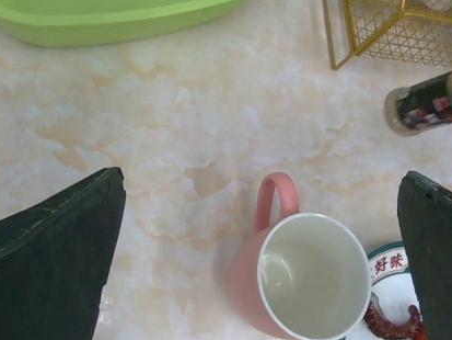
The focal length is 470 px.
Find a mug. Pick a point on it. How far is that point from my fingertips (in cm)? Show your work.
Where the fingertips would meet: pixel (256, 183), depth: about 14.9 cm
Mug: pixel (298, 274), depth: about 38.2 cm
Ahead = object depth - fingertip depth = 38.2 - 14.9 = 23.3 cm
Right of the fingertips: about 3.4 cm
Down from the fingertips: about 10.4 cm
Distance = sqrt(ahead^2 + right^2 + down^2) = sqrt(23.3^2 + 3.4^2 + 10.4^2) = 25.7 cm
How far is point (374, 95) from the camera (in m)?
0.510
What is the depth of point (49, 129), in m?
0.380
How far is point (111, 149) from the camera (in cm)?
39.2
